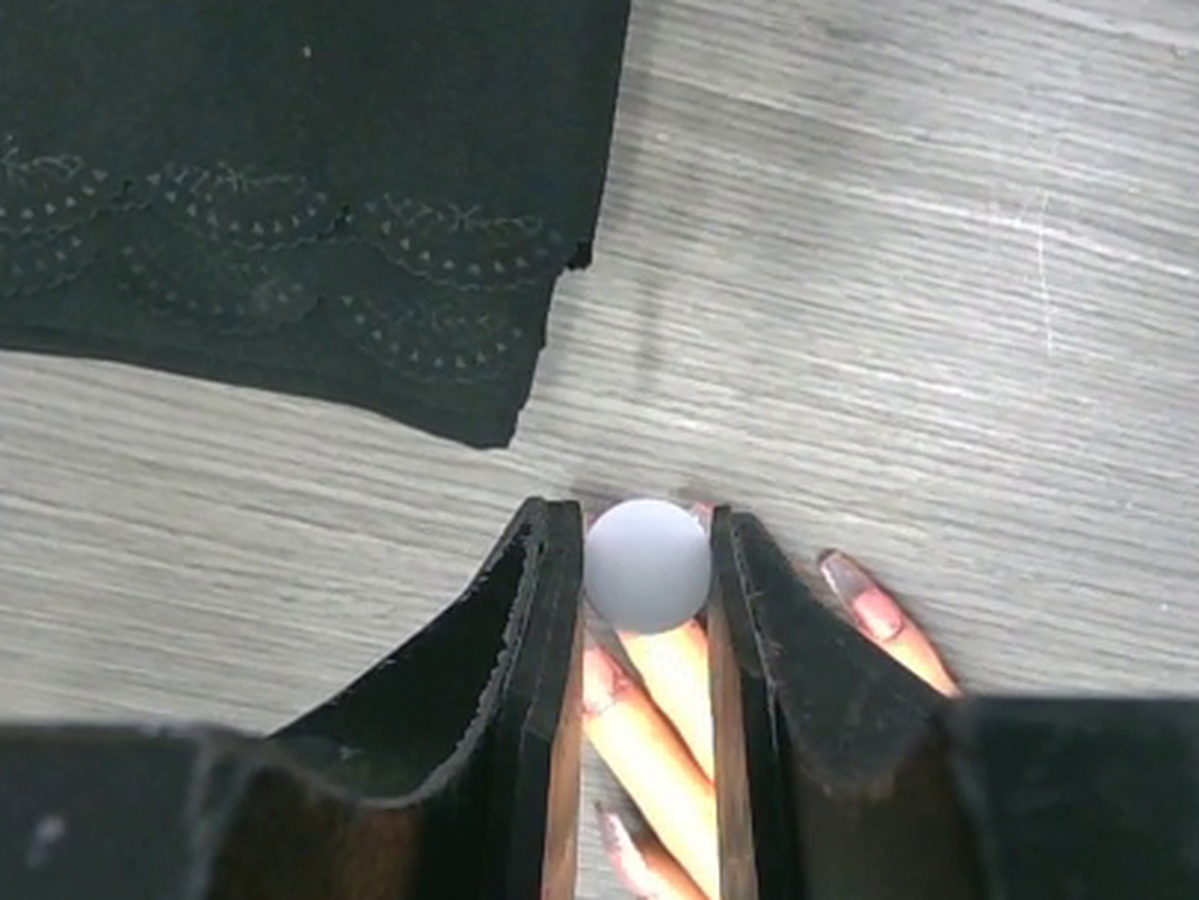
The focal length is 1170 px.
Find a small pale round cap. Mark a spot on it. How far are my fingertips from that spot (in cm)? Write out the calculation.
Where the fingertips would meet: pixel (645, 530), depth ≈ 14.9 cm
Small pale round cap: pixel (646, 546), depth ≈ 14.7 cm
Forward = object depth − fingertip depth = 14.7 − 14.9 = -0.2 cm
Right of the fingertips ≈ 0.0 cm
Down from the fingertips ≈ 0.2 cm
Total distance = √(forward² + right² + down²) = √((-0.2)² + 0.0² + 0.2²) = 0.3 cm
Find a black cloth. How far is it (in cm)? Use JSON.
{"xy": [179, 10], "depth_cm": 17.7}
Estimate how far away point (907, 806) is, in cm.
4.1
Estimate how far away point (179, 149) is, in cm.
18.5
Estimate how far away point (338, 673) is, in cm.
24.5
